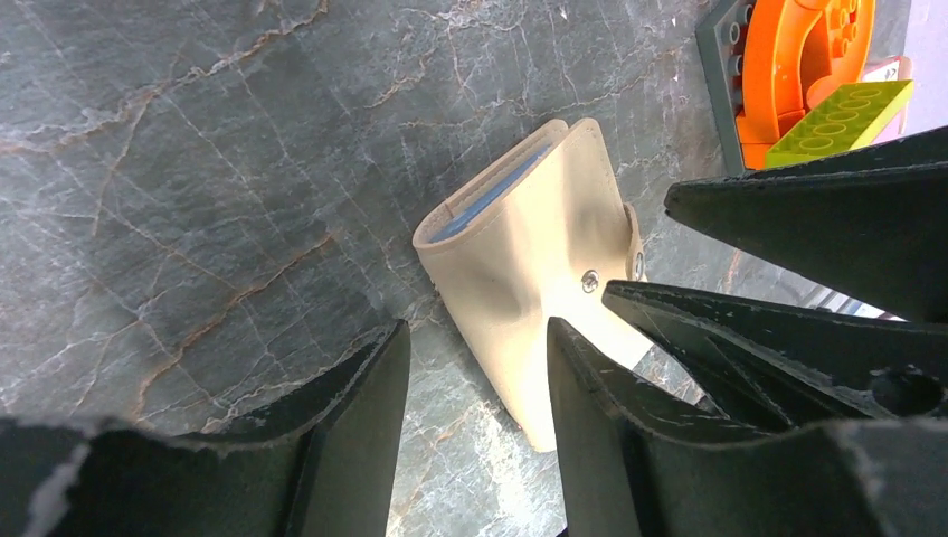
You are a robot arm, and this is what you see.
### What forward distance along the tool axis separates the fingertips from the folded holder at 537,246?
1.9 cm

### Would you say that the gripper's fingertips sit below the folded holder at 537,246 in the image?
yes

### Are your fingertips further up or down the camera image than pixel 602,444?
up

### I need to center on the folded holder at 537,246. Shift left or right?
right

